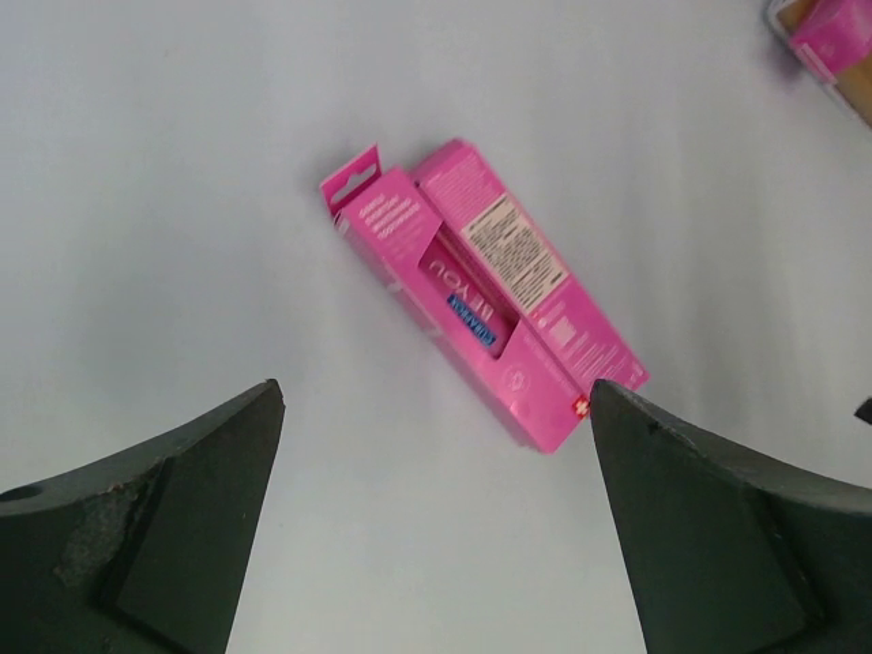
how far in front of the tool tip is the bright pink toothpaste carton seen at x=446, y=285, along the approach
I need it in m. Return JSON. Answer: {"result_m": 0.101}
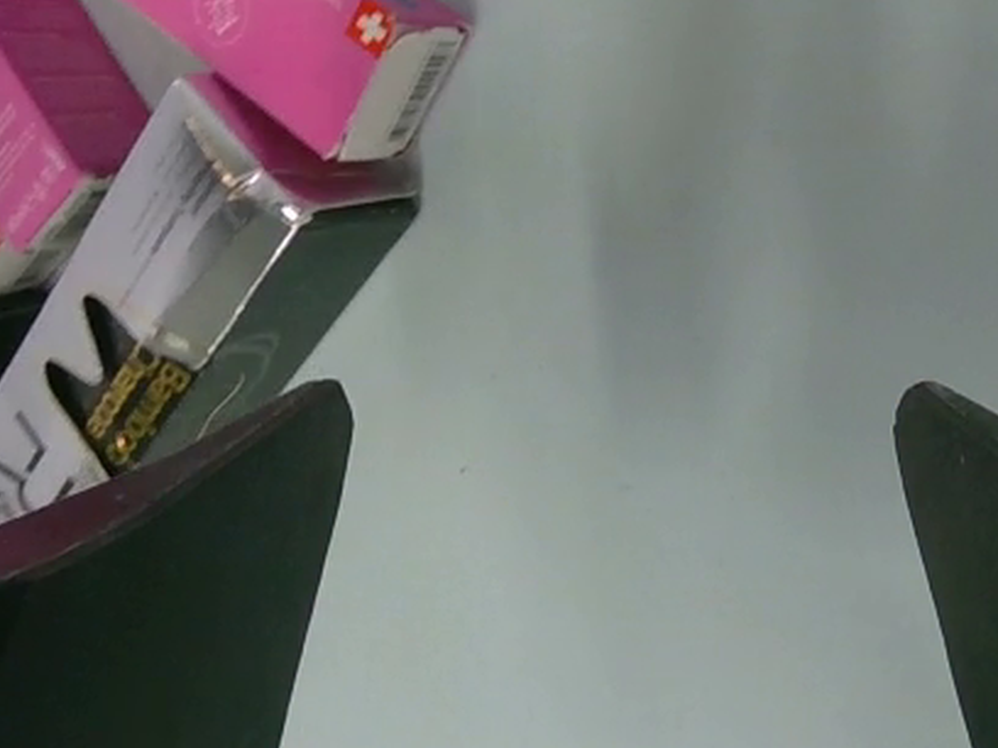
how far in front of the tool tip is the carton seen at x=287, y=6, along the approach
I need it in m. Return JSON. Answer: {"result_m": 0.100}
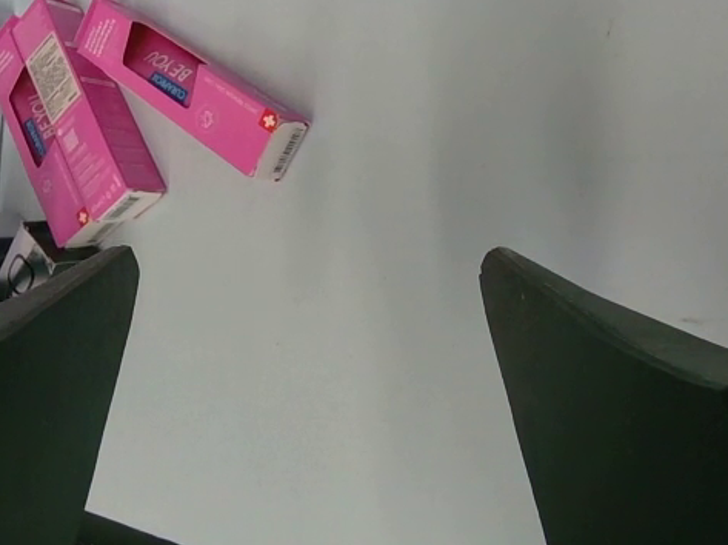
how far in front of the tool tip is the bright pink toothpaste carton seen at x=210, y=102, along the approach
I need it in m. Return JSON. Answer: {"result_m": 0.161}
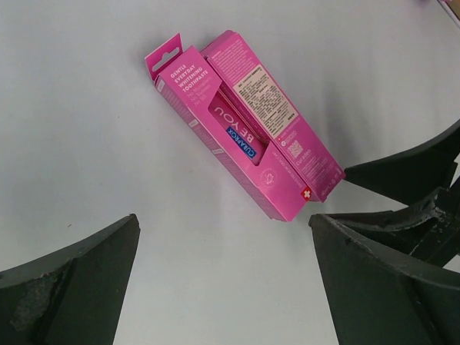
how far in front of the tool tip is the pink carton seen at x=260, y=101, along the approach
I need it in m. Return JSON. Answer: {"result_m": 0.128}
